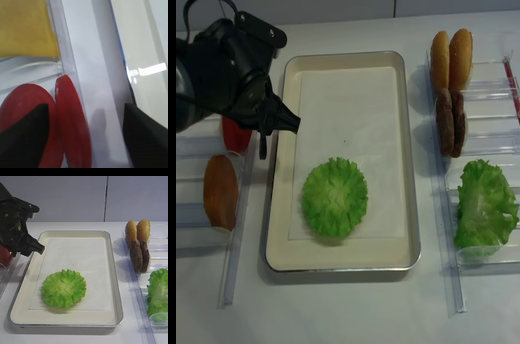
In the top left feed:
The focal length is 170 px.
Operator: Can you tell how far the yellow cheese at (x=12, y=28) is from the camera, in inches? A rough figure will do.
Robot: Approximately 6 inches.
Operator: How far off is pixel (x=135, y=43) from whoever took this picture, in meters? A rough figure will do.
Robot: About 0.16 meters from the camera.
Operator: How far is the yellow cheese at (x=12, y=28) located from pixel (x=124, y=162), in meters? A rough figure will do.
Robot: Around 0.16 meters.
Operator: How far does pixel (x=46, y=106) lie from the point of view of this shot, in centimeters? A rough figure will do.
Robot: 11 centimeters.
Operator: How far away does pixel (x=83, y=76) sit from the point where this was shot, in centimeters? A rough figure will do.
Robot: 18 centimeters from the camera.
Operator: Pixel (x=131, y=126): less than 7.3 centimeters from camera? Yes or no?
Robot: no
